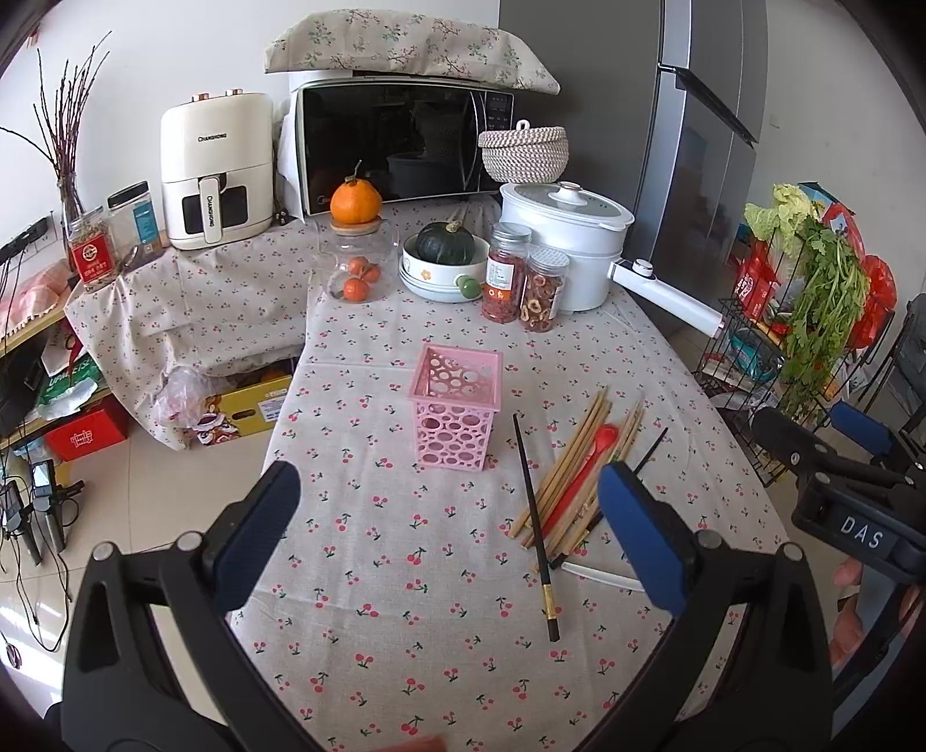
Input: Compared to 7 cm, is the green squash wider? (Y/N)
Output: Y.
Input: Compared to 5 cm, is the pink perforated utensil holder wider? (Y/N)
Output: Y.
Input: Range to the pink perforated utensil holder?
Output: Around 30.8 cm.
